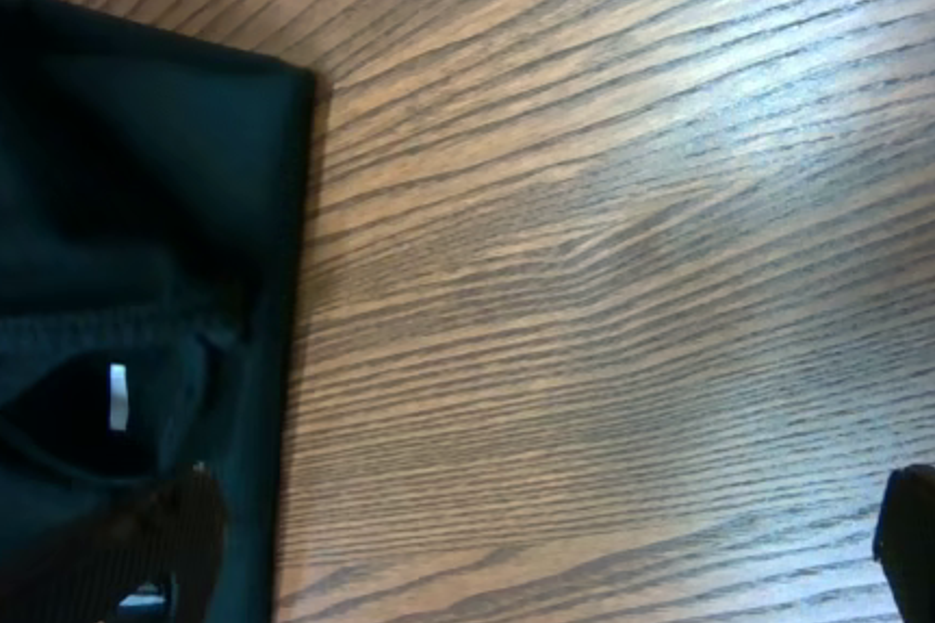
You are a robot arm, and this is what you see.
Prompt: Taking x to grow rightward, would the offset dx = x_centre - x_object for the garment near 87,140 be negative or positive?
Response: positive

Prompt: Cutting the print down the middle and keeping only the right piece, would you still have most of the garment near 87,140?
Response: no

